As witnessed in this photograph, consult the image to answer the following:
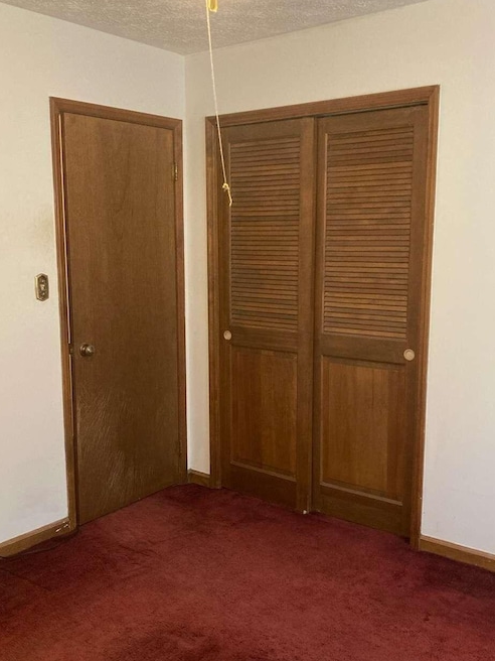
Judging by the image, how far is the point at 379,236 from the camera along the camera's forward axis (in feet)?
10.8

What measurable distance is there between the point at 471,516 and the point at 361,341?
939 mm

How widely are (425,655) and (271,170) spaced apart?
2.34 metres

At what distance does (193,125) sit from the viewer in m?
3.87

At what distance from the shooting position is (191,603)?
9.04 feet

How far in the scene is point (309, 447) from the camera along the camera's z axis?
3.63 metres

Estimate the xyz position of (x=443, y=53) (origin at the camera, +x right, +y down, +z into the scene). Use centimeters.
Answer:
(82, -116, 300)

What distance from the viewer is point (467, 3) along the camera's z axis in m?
2.91

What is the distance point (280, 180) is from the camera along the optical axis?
11.7 ft

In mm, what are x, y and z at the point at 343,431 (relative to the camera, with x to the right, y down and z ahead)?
(485, 512, 3519)

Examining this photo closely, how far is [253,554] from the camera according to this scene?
3.18m

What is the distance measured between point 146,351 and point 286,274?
86cm

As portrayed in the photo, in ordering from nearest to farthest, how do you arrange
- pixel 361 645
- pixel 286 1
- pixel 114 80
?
1. pixel 361 645
2. pixel 286 1
3. pixel 114 80

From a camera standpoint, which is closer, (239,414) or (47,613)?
(47,613)

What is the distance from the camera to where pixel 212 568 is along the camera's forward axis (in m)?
3.04

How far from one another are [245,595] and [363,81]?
2.32 meters

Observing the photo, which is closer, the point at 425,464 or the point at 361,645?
the point at 361,645

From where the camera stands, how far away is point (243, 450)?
3.91 meters

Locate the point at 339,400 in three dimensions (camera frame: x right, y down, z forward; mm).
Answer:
(464, 354, 3514)

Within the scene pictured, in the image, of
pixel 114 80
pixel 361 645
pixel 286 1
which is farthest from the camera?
pixel 114 80

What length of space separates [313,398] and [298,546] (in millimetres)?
755

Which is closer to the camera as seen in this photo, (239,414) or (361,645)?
(361,645)

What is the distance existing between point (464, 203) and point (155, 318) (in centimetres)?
170
